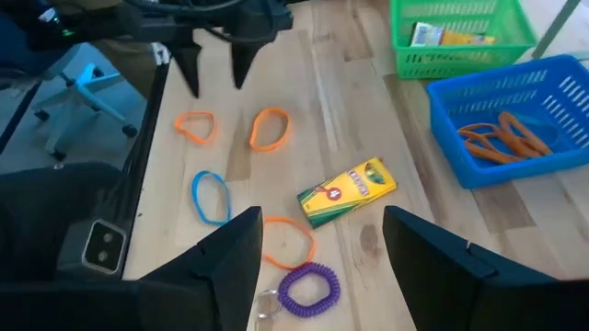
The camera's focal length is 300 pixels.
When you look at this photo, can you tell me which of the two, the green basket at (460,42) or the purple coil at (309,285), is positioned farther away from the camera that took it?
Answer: the green basket
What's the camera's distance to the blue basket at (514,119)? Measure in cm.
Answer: around 32.6 cm
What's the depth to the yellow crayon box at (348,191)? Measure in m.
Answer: around 0.303 m
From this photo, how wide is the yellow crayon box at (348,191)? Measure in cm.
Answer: around 3.9 cm
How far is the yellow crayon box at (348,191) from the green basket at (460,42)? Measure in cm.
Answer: around 24.5 cm
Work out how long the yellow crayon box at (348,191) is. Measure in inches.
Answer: around 3.9 in
